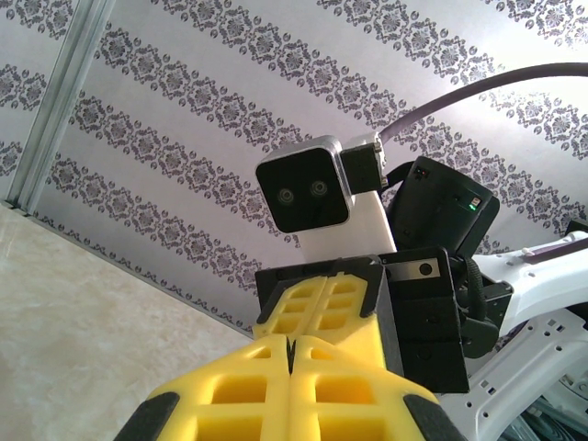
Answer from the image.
Report the depth value at the spot at pixel x=351, y=301. Answer in millimeters. No need to be exact. Number only.

141

distance camera the spot at pixel x=306, y=271
Answer in millimeters. No need to be exact. Number only.

191

Which is farther away in this picture, the spot at pixel x=220, y=317 or the spot at pixel x=428, y=186?

spot at pixel x=220, y=317

I'd like the distance from the camera to the spot at pixel x=125, y=178. Answer in millimeters. No need to be exact. Number only.

712

Range to the spot at pixel x=135, y=62 (millimeters)? No need to be exact. Number only.

664

What's the spatial distance between the spot at pixel x=470, y=333 and the spot at pixel x=306, y=271 (millimeters)? No need to be exact. Number only.

151

